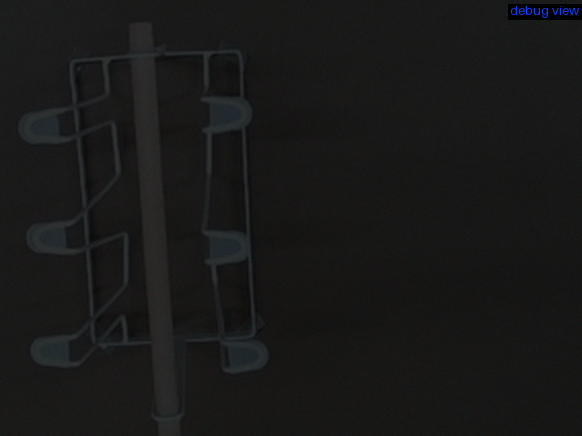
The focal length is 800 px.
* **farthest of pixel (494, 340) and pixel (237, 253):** Pixel (494, 340)
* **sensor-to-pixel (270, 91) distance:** 62.2 cm
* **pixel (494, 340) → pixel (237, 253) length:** 29.2 cm
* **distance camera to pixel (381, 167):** 64.3 cm
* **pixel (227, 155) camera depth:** 62.4 cm
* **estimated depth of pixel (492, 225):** 66.2 cm
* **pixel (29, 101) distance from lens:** 60.2 cm
